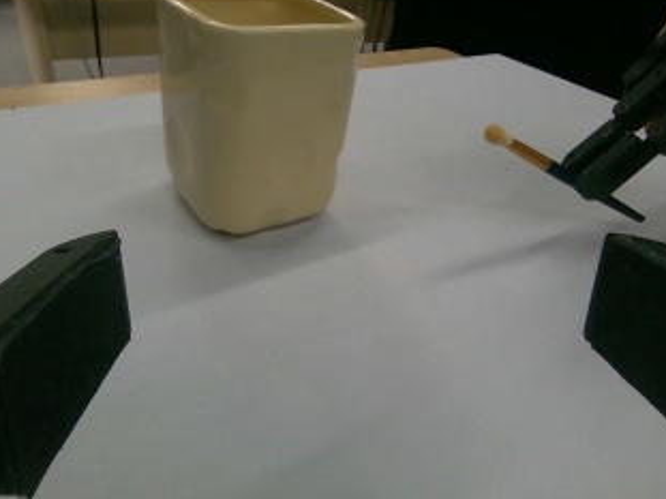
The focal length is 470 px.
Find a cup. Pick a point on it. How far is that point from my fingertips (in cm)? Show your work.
Where the fingertips would meet: at (349, 250), depth ≈ 11.2 cm
Cup: at (260, 43), depth ≈ 19.2 cm
Forward = object depth − fingertip depth = 19.2 − 11.2 = 8.0 cm
Right of the fingertips ≈ -3.0 cm
Down from the fingertips ≈ -8.4 cm
Total distance = √(forward² + right² + down²) = √(8.0² + (-3.0)² + (-8.4)²) = 12.0 cm
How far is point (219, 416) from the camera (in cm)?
17.6
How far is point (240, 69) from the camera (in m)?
0.195
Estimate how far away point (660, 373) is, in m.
0.077
